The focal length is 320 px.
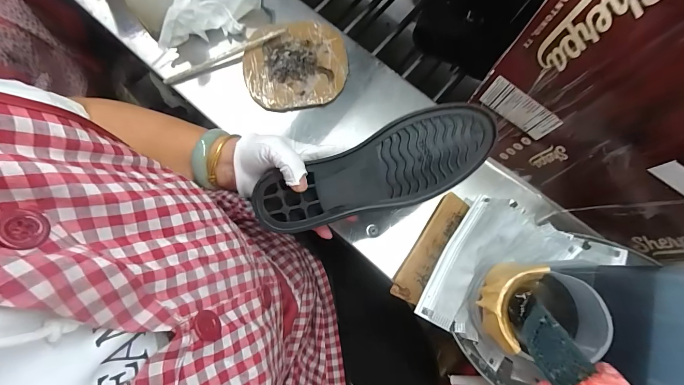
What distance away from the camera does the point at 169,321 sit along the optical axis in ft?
0.730

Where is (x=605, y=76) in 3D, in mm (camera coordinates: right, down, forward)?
(216, -95, 261)

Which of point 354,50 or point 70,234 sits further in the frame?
point 354,50

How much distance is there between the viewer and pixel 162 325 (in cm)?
21.6

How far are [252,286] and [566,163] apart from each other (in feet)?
1.197

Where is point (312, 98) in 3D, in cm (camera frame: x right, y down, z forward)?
(-4.4, -13.9, 46.9)

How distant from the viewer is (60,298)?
17.6cm

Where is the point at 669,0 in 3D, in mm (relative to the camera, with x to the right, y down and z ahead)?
(212, -124, 206)

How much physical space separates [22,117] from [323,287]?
17.47 inches

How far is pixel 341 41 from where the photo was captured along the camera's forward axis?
484mm

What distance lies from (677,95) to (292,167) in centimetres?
30.8

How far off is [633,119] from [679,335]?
17.1 centimetres

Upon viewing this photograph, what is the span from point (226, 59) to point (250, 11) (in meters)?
0.097

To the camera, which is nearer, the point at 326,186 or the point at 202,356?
the point at 202,356

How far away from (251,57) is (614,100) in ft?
1.465

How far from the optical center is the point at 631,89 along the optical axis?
255 millimetres

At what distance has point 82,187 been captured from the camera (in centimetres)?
20.2

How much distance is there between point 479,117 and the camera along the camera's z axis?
0.314 m

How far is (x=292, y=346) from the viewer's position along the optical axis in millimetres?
449

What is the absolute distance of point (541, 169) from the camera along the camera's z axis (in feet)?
1.308

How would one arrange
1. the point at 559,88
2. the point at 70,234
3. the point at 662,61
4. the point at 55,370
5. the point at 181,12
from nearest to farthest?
the point at 55,370
the point at 70,234
the point at 662,61
the point at 559,88
the point at 181,12

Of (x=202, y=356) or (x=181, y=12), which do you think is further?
(x=181, y=12)

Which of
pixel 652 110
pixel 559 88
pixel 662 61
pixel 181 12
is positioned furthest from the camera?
pixel 181 12
